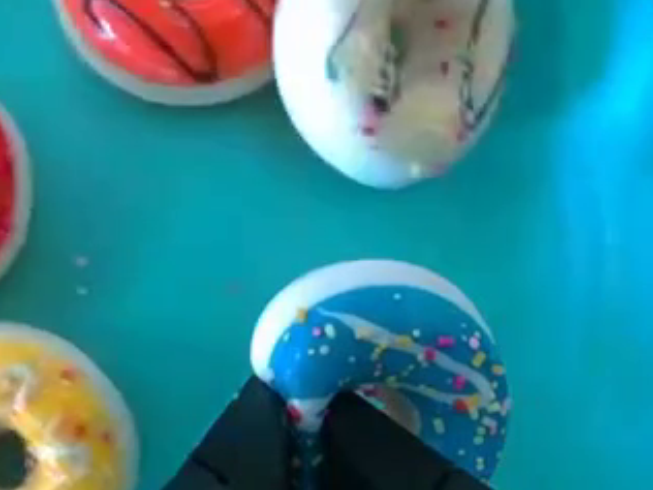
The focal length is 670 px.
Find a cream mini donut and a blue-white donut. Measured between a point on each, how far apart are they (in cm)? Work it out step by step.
Cream mini donut: pixel (395, 23), depth ≈ 10.7 cm
Blue-white donut: pixel (372, 327), depth ≈ 9.9 cm
Gap in the image plane ≈ 4.9 cm
Depth gap = 10.7 - 9.9 = 0.8 cm
Total distance = sqrt(gap in the image plane^2 + depth gap^2) = sqrt(4.9^2 + 0.8^2) = 5.0 cm
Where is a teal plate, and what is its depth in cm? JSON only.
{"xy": [575, 224], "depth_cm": 13.0}
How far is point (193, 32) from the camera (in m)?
0.116
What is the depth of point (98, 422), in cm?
11.4
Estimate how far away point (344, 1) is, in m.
0.104
